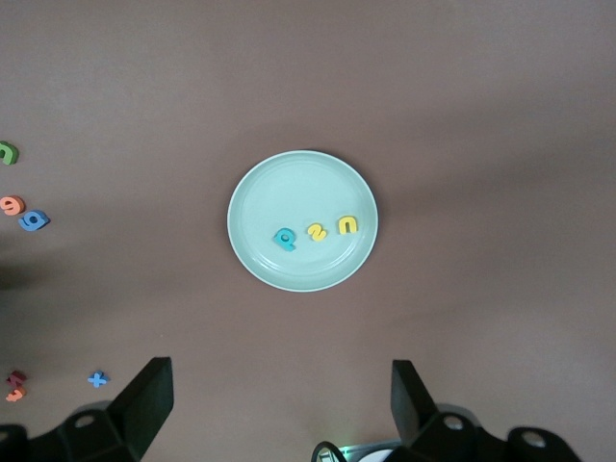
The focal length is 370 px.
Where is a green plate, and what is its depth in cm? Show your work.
Position in the image: (289, 188)
Edge pixels: (250, 169), (354, 273)
Apparent size = √((354 - 250)² + (273 - 169)²) = 147 px
True size ≈ 19.9 cm
Distance = focal length × true size / apparent size = 370 × 19.9 / 147 = 50.1 cm
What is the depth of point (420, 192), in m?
0.50
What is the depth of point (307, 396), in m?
0.63
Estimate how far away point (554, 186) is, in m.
0.50
